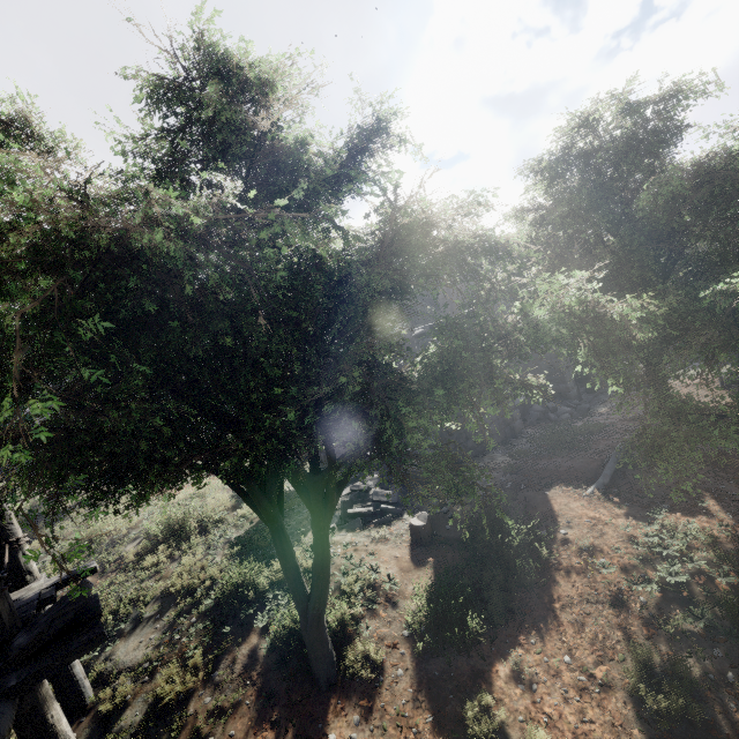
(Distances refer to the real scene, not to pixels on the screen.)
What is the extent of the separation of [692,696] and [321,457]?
12180 millimetres

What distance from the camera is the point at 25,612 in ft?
17.7

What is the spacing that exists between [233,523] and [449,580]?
7.39 m

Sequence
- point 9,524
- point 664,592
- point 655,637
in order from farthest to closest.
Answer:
point 9,524, point 664,592, point 655,637

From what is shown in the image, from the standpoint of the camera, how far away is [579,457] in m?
10.3

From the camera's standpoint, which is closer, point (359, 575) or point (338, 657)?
point (338, 657)

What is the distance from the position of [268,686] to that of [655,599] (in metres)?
6.61

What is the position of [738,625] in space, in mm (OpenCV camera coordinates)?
(5394, 3739, 5402)

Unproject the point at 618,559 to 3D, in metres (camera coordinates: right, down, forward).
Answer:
(4.66, 3.56, 6.93)

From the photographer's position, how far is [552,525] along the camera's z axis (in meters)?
8.16

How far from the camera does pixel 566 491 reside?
9.23 m

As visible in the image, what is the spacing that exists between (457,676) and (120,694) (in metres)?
5.98

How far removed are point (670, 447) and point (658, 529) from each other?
4.16m

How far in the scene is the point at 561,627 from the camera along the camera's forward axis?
243 inches

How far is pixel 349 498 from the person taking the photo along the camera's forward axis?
11.2m

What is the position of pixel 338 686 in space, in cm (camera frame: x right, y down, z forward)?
(-49, 510, 594)

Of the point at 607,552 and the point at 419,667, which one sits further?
the point at 607,552

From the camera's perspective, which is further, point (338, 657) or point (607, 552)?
point (607, 552)

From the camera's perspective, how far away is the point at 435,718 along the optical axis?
5.29 m

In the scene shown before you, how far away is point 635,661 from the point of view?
5.27 m

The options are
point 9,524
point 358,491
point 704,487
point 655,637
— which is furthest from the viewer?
point 358,491

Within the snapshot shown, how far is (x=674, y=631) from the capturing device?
18.4 feet

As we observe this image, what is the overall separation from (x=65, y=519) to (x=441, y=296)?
811 inches
